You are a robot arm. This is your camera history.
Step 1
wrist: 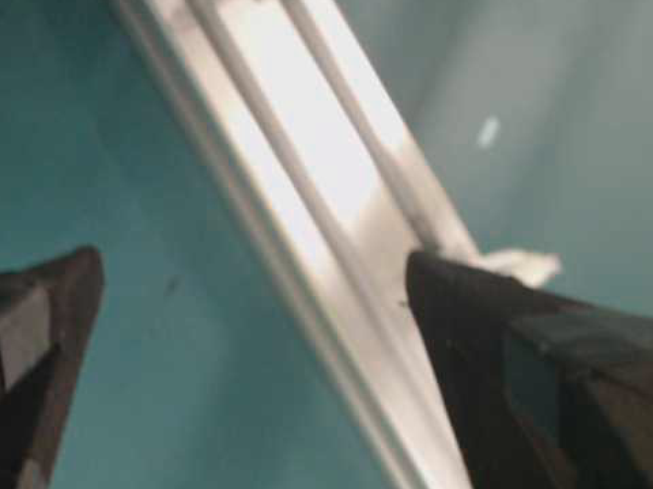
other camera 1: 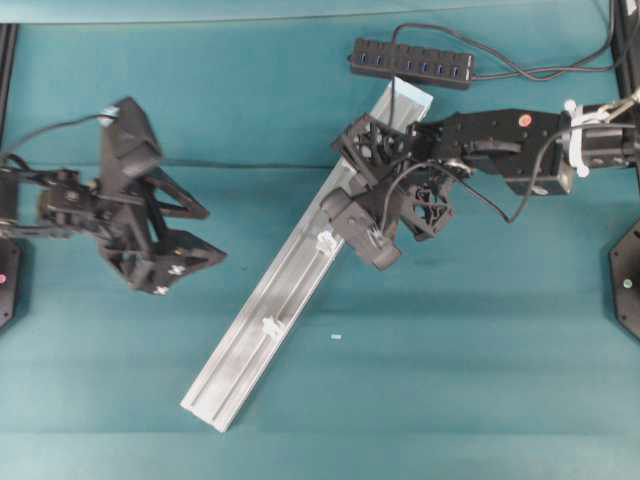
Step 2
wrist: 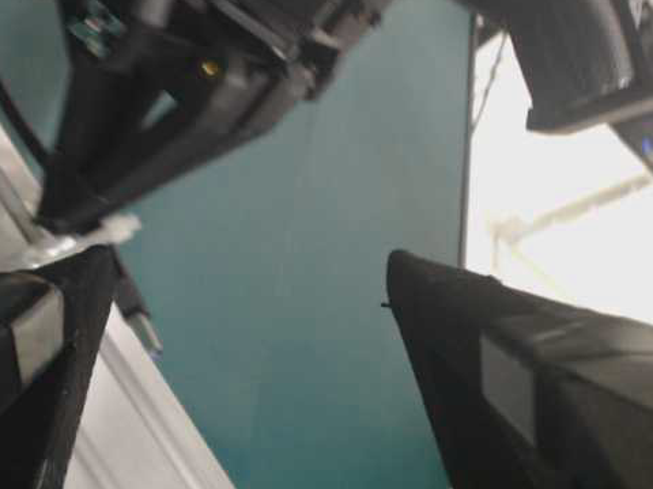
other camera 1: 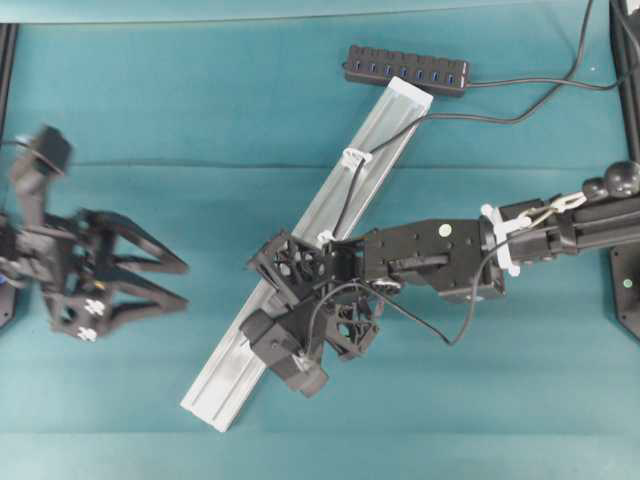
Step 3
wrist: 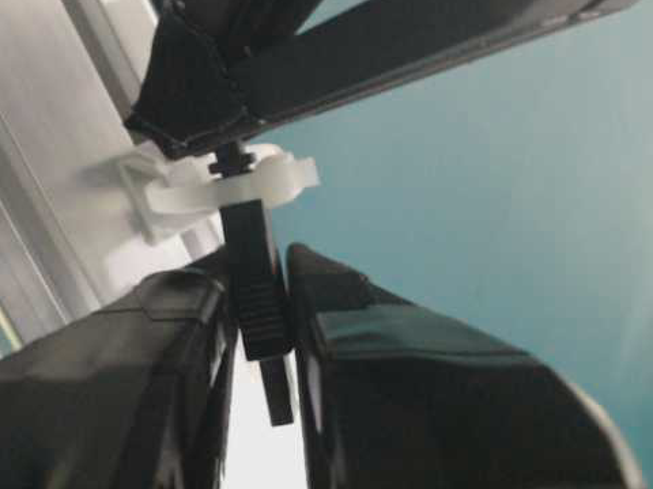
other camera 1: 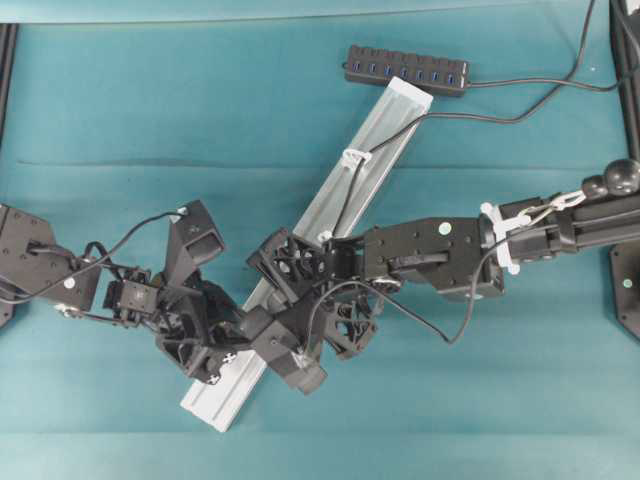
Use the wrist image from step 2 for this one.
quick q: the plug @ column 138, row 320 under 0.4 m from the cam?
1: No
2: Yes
2: Yes
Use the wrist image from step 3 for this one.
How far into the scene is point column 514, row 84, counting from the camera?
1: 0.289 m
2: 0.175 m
1: 0.289 m
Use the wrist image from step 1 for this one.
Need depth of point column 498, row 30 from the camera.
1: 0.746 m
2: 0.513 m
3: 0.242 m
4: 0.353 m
4: 0.353 m
